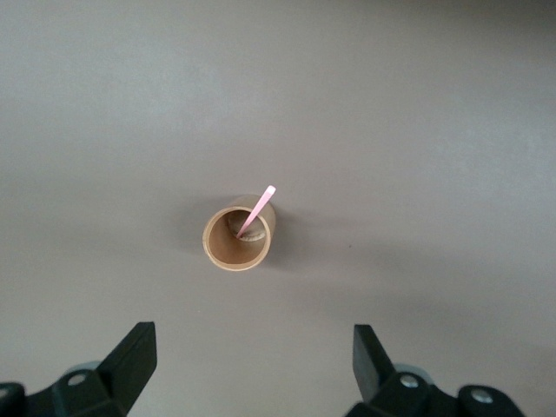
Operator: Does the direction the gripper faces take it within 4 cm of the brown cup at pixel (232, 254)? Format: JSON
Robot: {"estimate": false}
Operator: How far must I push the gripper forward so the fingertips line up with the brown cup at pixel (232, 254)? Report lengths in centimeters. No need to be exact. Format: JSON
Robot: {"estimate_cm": 29}
